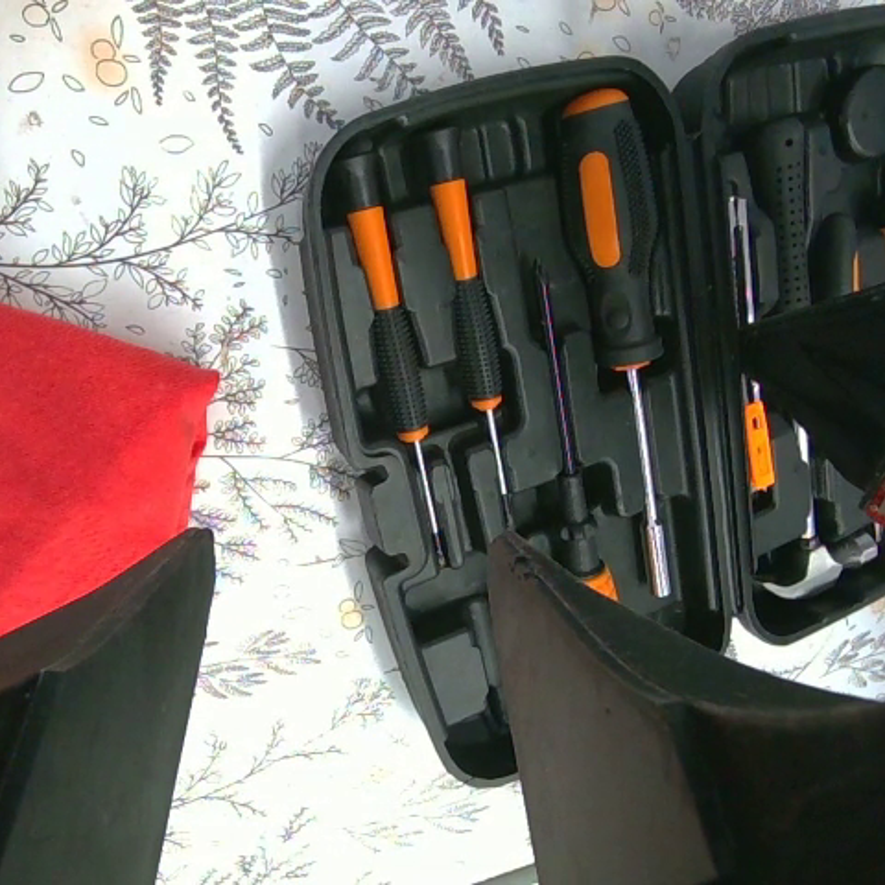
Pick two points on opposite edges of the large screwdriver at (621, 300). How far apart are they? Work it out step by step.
Actual size ≈ 19.8 cm
Edges: (595, 91), (658, 596)
Size in the image = √((658 − 595)² + (596 − 91)²) = 509 px
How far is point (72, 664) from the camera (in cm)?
7.9
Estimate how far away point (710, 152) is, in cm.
26.1
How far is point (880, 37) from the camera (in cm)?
28.7
